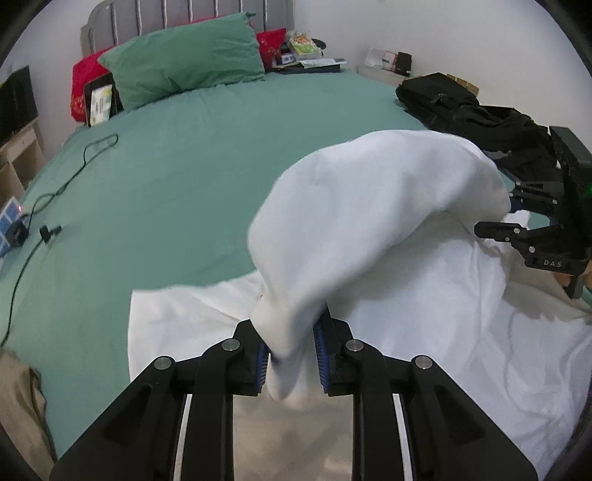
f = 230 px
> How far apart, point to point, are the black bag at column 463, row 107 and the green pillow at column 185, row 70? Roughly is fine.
Approximately 0.93m.
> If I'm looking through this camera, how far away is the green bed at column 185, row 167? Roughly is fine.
Somewhere near 0.29m.
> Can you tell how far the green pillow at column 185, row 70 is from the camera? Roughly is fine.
It's 0.62m away.
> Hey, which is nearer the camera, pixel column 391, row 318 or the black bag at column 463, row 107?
Pixel column 391, row 318 is nearer.
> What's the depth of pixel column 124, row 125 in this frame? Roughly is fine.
0.50m.
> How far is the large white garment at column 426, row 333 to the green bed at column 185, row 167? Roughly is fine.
Just about 0.34m.
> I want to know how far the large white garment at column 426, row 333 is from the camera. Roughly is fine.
It's roughly 0.13m from the lens.
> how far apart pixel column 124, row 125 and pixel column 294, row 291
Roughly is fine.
About 0.78m, straight-line.
